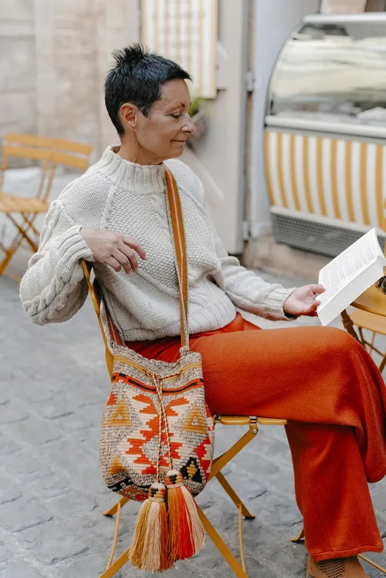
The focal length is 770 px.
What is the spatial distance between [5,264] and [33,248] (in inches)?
10.0

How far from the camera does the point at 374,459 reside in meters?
2.17

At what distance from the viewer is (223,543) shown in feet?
7.54

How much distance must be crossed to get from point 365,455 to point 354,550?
28cm

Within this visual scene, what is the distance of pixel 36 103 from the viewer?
8.77m

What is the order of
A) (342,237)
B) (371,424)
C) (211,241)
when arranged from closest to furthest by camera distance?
(371,424) < (211,241) < (342,237)

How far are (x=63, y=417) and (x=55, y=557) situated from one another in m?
1.17

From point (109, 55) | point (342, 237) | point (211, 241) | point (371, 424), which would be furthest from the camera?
point (109, 55)

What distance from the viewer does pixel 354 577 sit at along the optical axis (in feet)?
7.43

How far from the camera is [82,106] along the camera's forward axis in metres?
8.52

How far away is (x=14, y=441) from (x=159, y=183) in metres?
1.61

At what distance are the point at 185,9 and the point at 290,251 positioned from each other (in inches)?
82.3

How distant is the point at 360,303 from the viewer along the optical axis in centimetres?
237

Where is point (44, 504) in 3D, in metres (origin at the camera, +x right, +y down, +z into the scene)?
(-0.57, 0.83, 2.97)

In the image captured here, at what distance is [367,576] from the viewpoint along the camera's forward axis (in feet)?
7.47

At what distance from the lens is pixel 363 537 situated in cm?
219

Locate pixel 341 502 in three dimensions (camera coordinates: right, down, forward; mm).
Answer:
(420, 606, 2191)

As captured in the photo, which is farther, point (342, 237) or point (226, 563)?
point (342, 237)

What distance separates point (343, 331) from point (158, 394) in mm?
551

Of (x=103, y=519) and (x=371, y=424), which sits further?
(x=103, y=519)

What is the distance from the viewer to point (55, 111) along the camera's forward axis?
8.62 m

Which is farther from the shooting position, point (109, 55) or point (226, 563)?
point (109, 55)

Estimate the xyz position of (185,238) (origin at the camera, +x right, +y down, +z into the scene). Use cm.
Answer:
(-2, -16, 244)
